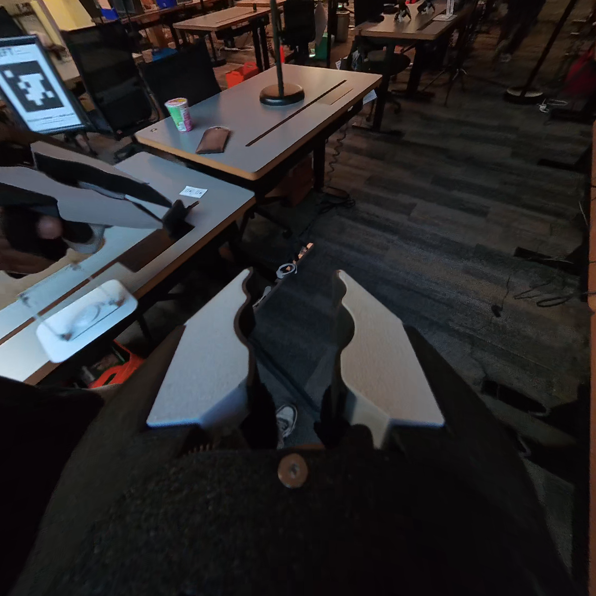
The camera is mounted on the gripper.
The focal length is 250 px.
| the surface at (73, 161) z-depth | 20 centimetres |
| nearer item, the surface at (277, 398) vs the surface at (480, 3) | the surface at (277, 398) |
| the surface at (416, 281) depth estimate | 161 centimetres |
